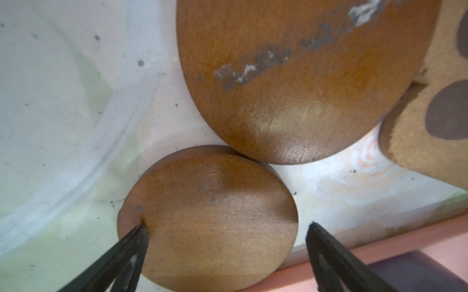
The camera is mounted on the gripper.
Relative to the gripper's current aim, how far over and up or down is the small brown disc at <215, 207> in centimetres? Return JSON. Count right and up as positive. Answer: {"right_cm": -0.8, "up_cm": 1.3}
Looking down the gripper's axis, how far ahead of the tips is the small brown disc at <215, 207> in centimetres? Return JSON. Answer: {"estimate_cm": 0.6}
